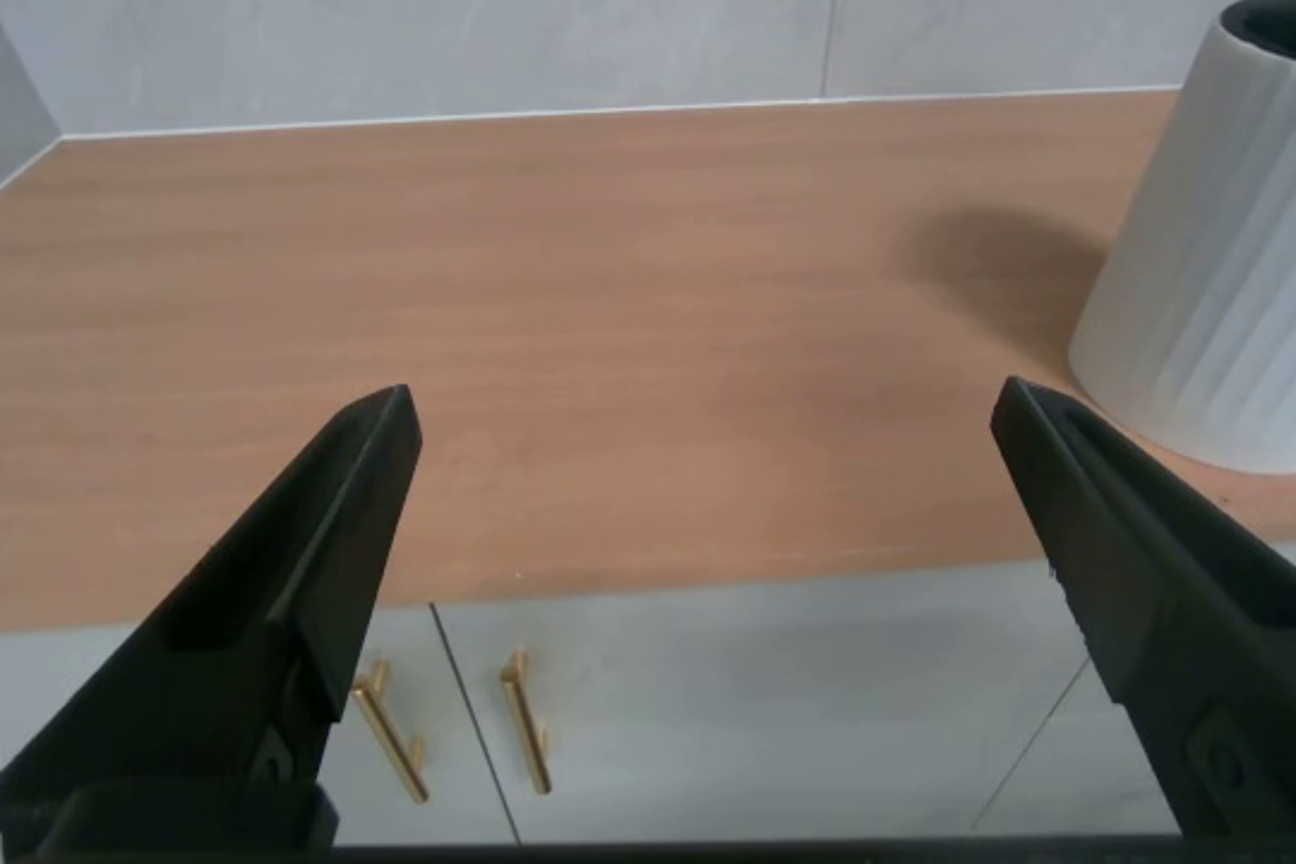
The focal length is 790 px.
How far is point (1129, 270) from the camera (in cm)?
40.5
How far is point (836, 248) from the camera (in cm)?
59.2
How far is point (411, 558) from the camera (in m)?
0.38
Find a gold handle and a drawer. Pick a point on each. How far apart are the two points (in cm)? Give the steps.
Gold handle: at (406, 757), depth: about 48.7 cm
Drawer: at (812, 709), depth: about 49.9 cm
Difference across the image: about 25.6 cm
Depth difference = 49.9 - 48.7 = 1.2 cm
Distance = sqrt(difference across the image^2 + depth difference^2) = sqrt(25.6^2 + 1.2^2) = 25.6 cm
